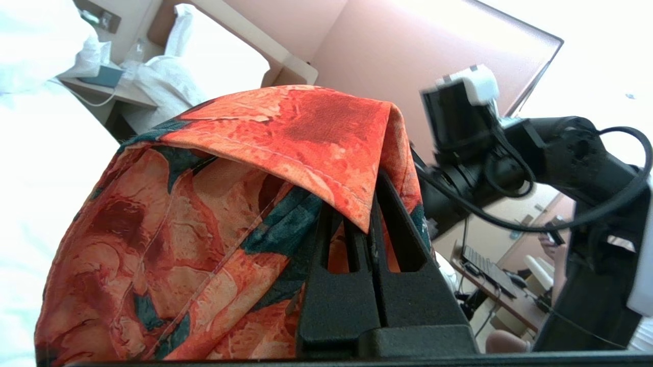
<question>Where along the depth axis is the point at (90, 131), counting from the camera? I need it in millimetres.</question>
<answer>About 887 mm</answer>
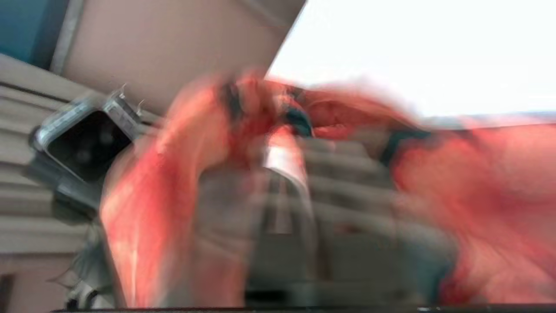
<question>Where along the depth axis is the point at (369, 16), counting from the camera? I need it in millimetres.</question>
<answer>About 614 mm</answer>
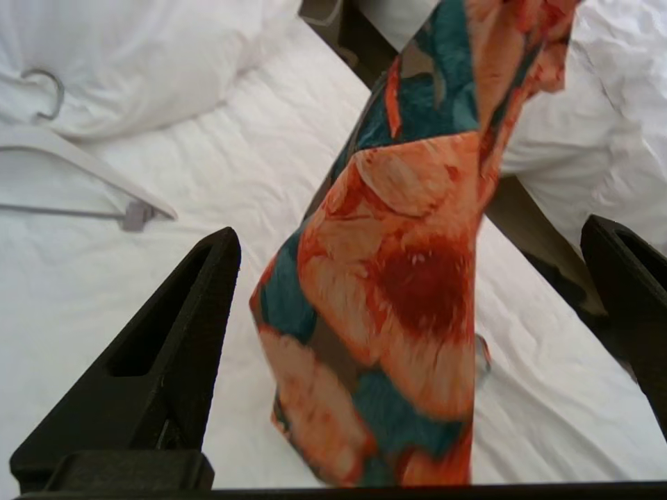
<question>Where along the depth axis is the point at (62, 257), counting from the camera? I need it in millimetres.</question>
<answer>About 693 mm</answer>
